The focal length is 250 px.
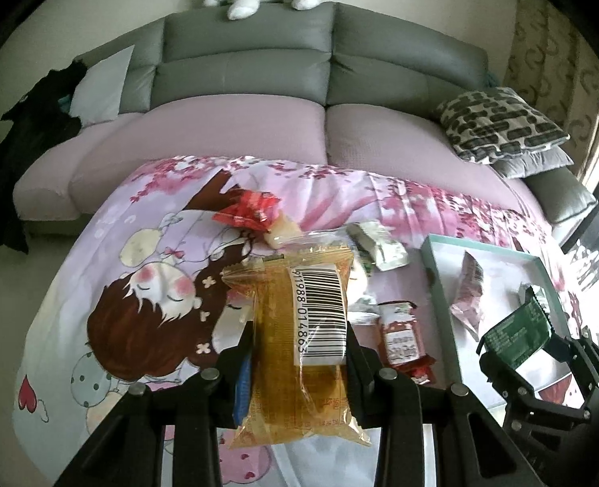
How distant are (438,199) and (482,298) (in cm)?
24.6

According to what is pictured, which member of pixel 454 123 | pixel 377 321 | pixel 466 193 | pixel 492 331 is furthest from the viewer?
pixel 454 123

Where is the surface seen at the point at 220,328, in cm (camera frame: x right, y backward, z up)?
(-7.9, -22.8, -8.5)

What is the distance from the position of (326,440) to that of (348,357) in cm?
14.7

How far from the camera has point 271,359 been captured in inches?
3.56

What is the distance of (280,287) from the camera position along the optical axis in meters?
0.11

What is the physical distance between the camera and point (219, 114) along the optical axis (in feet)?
2.11

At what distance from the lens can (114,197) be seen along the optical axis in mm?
346

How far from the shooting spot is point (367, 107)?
2.612 feet

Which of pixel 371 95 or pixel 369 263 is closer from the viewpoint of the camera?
pixel 369 263

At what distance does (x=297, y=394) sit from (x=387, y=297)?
0.21 m

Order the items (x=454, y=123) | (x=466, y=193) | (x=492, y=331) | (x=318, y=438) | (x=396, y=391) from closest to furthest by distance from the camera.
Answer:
(x=396, y=391)
(x=492, y=331)
(x=318, y=438)
(x=466, y=193)
(x=454, y=123)

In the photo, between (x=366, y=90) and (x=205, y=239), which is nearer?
(x=205, y=239)

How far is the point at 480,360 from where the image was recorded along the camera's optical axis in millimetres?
130

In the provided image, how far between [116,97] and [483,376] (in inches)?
56.71

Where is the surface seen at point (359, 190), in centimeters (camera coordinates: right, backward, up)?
(10.0, -39.9, 9.0)

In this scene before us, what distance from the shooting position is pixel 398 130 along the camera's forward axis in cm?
62.6

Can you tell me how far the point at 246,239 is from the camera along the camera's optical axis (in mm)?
303

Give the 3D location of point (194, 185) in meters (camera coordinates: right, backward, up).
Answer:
(-0.172, -0.372, 0.099)

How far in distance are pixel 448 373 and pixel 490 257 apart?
0.23 metres

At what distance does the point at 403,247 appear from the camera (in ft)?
0.98

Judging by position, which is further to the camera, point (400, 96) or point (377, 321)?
point (400, 96)

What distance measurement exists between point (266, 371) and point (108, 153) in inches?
29.92
